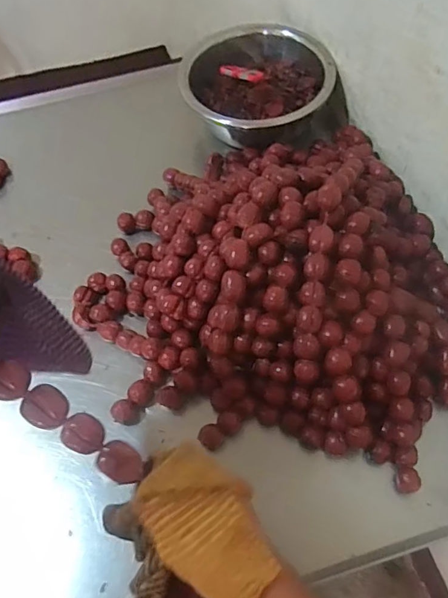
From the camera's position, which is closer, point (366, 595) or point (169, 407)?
point (169, 407)

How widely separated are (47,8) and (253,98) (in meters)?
1.72

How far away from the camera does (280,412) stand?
27.19 inches

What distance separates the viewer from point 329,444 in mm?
666

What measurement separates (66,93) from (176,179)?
0.45m

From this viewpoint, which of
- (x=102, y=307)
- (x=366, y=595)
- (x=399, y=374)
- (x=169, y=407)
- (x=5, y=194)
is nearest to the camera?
(x=399, y=374)

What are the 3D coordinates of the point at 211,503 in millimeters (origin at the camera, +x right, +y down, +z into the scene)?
(-11, 175, 396)

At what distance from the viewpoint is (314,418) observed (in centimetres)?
68.0

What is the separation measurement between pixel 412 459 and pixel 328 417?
0.427 feet

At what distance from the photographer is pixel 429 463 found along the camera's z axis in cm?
66.9

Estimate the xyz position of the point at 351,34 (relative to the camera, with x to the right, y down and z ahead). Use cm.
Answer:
(22.5, -45.6, 89.3)

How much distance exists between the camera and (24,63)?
90.90 inches

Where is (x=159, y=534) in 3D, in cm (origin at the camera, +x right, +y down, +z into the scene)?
(-5.5, 20.1, 39.4)

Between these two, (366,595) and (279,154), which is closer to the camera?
(279,154)

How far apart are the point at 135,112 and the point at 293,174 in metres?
0.58

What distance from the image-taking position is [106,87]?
46.69 inches

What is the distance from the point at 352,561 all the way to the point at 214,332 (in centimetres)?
36.5

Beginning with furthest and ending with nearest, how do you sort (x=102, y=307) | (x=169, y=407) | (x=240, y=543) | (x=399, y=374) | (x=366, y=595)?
(x=366, y=595) → (x=102, y=307) → (x=169, y=407) → (x=399, y=374) → (x=240, y=543)

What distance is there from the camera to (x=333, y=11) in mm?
937

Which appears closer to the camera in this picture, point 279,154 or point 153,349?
point 153,349

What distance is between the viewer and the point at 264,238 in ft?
2.27

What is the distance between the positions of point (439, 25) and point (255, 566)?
2.241 ft

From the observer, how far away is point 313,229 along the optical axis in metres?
0.68
